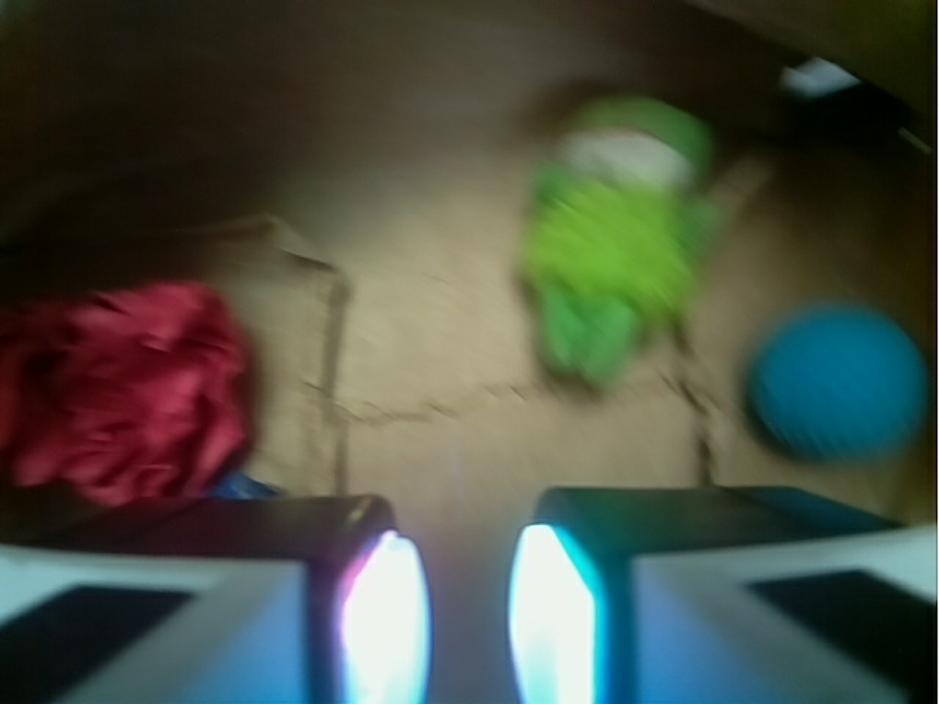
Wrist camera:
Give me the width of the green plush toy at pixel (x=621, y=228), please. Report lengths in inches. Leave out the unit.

1.7

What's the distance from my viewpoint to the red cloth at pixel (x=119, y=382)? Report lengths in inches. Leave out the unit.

3.9

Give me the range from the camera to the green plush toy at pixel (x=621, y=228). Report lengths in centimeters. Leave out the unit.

11.6

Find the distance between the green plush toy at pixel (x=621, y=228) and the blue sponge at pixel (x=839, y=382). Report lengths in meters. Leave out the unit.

0.067

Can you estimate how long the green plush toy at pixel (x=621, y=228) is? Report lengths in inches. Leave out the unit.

2.9

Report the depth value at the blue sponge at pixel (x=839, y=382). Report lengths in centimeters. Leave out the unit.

11.3

